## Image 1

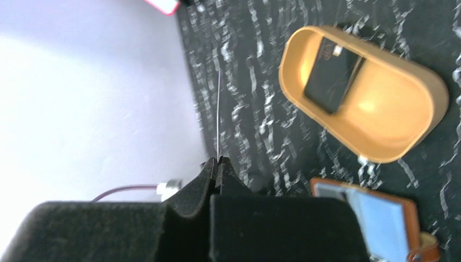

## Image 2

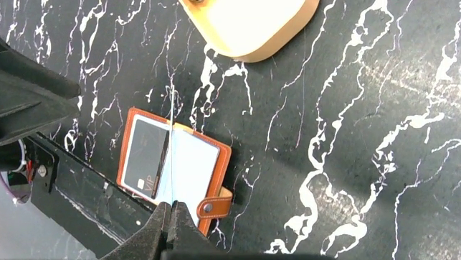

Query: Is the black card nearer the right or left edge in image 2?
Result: Left
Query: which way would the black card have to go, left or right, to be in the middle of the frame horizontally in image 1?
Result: Left
